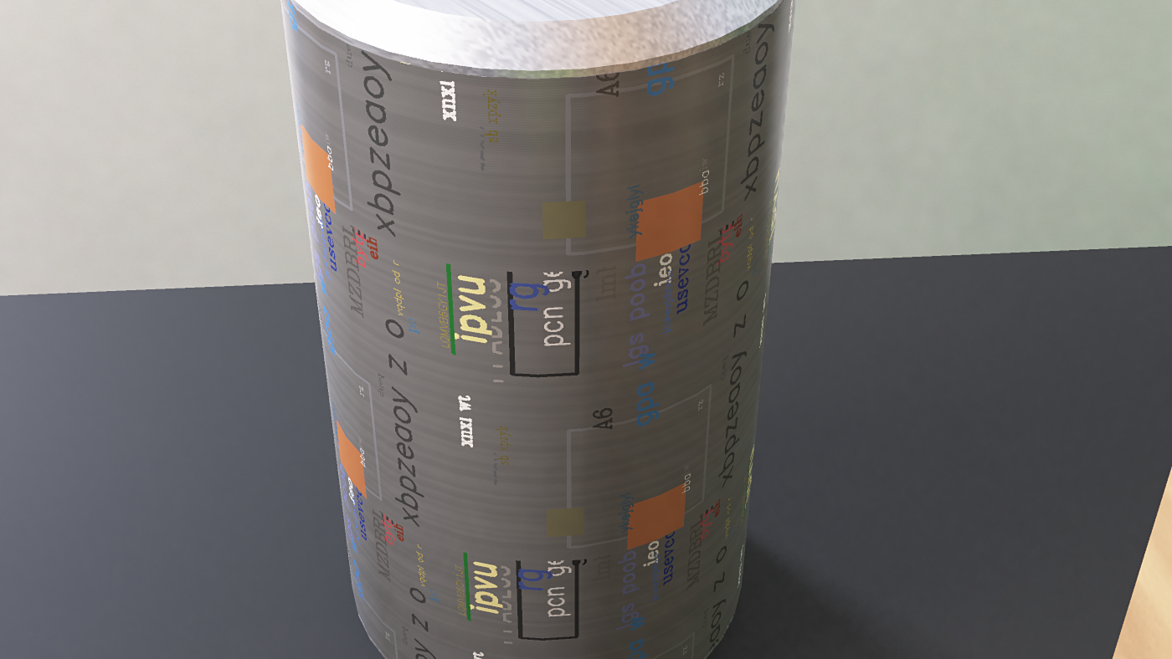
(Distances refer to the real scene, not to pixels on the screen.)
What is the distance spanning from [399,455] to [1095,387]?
159 mm

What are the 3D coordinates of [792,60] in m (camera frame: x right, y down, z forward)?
(0.074, -0.096, 0.584)

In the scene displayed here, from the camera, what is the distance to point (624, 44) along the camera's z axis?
184mm

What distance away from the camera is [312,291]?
0.346m

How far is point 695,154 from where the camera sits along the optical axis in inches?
7.71

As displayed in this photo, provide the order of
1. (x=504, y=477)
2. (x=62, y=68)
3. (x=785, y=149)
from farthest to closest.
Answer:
(x=785, y=149), (x=62, y=68), (x=504, y=477)

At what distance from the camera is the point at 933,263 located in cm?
35.5

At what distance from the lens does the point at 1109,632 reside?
0.272 m

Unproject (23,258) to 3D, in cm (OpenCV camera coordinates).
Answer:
(-21.0, -2.6, 61.0)

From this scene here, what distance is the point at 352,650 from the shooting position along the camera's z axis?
269 mm

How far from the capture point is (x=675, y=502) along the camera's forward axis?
23.2 cm

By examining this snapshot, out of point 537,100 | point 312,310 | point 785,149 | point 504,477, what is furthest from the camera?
point 785,149

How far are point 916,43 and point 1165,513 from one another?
0.460 m

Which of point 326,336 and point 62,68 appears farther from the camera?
point 62,68

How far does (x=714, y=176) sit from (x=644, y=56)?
22 mm

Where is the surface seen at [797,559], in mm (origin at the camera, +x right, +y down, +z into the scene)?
(37, 40, 285)

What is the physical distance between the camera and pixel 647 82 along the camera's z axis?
0.610 feet

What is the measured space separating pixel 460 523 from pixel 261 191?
15.49 inches

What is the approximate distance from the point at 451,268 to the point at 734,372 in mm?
48

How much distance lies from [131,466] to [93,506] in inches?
0.46

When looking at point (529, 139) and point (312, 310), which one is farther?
point (312, 310)

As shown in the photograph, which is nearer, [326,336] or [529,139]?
[529,139]

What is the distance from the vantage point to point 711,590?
25.3 centimetres
